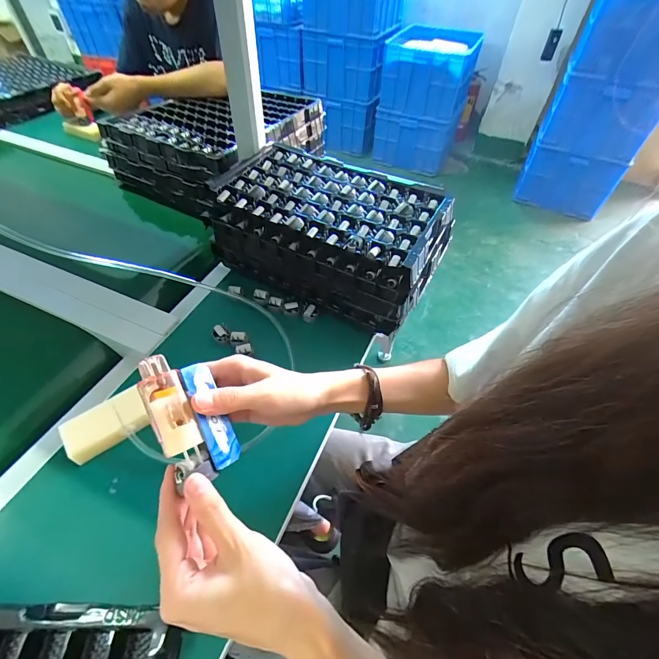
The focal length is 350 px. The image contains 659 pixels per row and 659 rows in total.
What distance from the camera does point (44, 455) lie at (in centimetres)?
45.2

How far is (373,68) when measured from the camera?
153.4cm

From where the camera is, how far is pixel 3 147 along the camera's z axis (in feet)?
3.195

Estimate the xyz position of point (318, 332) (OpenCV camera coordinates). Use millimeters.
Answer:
(-18, 4, 572)

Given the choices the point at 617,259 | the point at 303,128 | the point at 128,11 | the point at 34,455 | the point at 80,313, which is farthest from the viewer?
the point at 128,11

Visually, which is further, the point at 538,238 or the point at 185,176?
the point at 538,238

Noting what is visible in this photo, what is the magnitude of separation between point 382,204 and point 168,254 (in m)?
0.528

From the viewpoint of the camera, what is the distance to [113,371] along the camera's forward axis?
0.552 meters

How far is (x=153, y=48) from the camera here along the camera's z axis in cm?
106.7

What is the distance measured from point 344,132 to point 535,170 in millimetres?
1116

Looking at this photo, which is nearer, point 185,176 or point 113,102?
point 185,176

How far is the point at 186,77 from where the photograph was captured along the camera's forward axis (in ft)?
2.911

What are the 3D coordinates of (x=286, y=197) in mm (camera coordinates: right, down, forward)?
(-68, -210, 555)

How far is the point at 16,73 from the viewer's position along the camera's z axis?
112.3 cm

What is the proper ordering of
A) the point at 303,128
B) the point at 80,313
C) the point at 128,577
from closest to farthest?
the point at 128,577 → the point at 80,313 → the point at 303,128

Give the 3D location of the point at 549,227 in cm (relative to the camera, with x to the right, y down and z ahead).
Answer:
(120.9, -56.0, 192.8)

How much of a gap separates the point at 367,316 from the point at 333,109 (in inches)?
75.31

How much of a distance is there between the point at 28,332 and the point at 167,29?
0.953 m

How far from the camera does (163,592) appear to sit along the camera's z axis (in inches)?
8.11

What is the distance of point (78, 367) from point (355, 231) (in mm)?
500

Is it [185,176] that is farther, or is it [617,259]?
[185,176]

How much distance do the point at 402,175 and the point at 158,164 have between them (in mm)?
1927

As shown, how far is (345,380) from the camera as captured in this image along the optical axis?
33.7 cm
